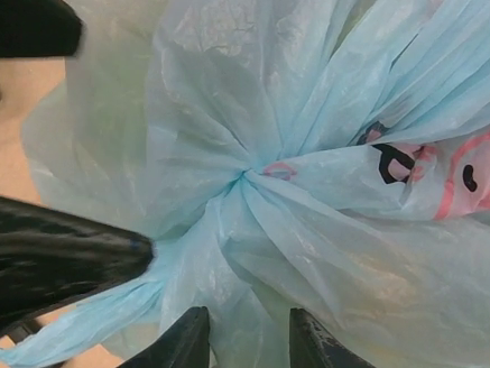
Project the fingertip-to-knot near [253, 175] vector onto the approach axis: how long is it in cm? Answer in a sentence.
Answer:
In the gripper's forward direction, the gap from the tips to the knot near [253, 175] measures 2.8 centimetres.
